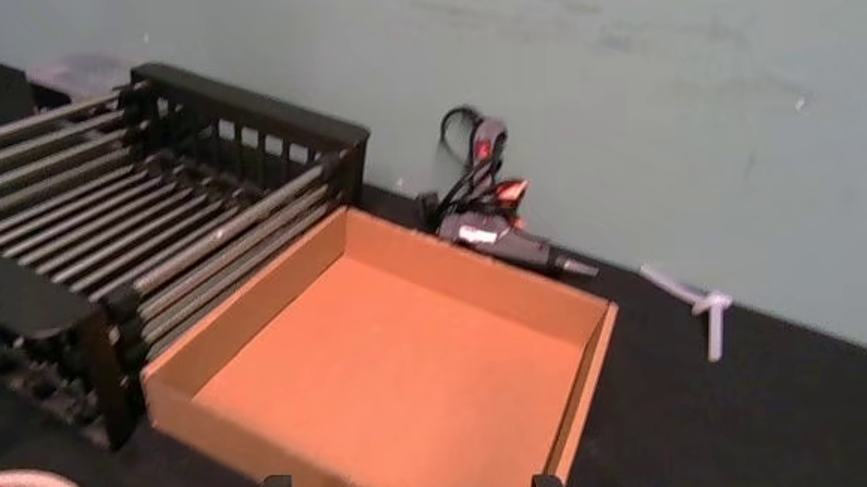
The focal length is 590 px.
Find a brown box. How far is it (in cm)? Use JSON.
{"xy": [399, 370], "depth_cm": 35.9}
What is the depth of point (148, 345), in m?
0.296
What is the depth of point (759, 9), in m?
0.350
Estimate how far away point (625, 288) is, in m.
0.456
